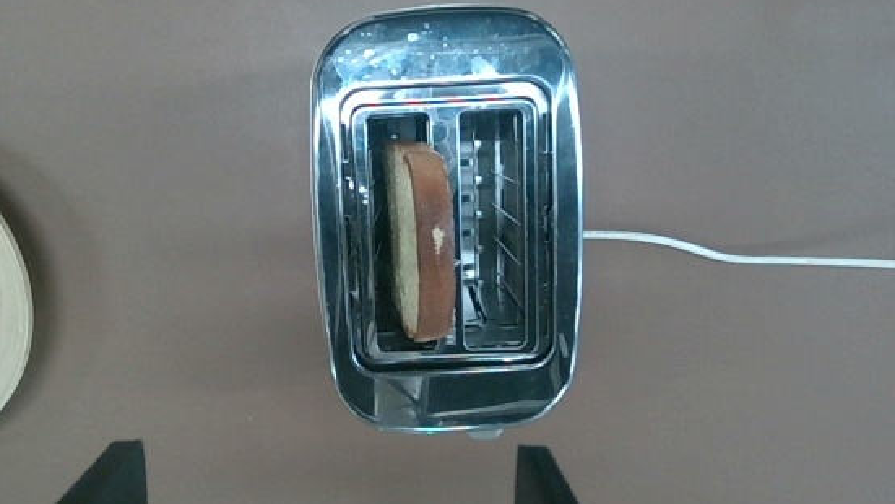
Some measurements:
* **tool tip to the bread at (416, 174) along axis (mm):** 158
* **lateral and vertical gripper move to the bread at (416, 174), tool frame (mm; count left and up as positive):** (-31, 69)
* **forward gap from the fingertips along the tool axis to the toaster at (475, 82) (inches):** 8
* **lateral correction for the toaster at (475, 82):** right
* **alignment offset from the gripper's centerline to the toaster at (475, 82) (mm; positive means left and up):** (-65, 119)
